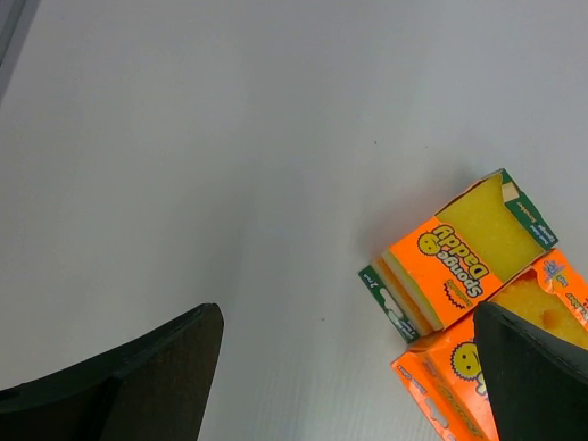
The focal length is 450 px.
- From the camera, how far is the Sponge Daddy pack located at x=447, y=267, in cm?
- Close to 31.1 centimeters.
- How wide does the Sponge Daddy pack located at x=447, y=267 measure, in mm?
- Something like 69 millimeters.
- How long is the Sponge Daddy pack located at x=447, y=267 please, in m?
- About 0.138 meters, I think.
